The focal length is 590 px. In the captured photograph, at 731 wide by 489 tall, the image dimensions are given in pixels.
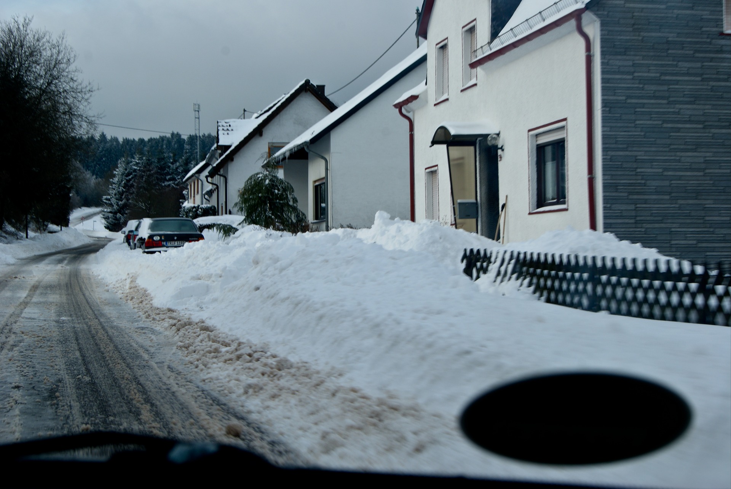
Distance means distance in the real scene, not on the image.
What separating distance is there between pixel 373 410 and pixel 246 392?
1.15m

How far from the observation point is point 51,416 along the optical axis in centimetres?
401

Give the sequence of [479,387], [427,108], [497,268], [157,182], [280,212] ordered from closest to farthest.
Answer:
[479,387] < [497,268] < [427,108] < [280,212] < [157,182]

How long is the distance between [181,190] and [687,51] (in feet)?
229

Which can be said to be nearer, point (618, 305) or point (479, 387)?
point (479, 387)

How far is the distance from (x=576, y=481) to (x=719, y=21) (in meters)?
11.1

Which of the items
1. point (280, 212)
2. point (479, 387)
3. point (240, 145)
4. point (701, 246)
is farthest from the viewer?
point (240, 145)

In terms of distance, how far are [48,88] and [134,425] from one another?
32935 mm

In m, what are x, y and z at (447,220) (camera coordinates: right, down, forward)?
(2.19, -0.64, 15.67)

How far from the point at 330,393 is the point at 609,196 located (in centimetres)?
749

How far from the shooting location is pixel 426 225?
11.2m

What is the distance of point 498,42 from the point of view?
13.1 meters

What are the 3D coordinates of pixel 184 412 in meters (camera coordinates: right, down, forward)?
(-1.25, 1.16, 4.08)

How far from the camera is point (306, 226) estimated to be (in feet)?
78.0

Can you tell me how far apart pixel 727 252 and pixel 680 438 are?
936 centimetres

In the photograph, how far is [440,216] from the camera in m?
16.3

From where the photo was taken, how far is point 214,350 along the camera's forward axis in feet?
19.8

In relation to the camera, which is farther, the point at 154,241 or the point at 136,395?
the point at 154,241

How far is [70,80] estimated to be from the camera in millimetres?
31922

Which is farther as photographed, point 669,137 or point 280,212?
point 280,212

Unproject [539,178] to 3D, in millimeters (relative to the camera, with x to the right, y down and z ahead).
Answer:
(3580, -1365, 12141)

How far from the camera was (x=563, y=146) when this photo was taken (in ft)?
37.3

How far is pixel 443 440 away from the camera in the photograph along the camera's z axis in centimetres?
335
